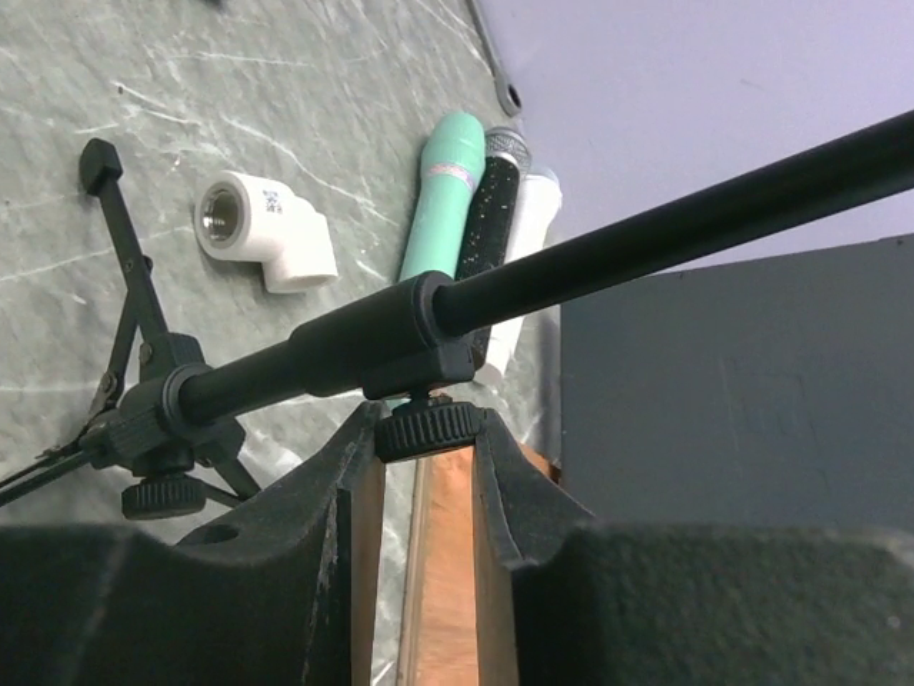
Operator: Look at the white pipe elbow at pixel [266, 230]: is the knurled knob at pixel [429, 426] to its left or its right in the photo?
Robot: Right
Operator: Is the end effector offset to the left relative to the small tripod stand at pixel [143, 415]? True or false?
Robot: False
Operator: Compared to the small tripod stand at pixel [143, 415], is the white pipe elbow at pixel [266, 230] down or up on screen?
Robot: Up
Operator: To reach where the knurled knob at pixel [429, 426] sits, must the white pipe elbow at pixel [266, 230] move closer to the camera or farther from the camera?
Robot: Closer
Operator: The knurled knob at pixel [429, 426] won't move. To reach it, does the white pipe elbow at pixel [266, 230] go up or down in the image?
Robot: Down
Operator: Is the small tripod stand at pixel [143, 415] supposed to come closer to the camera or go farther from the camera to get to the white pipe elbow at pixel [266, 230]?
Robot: Farther
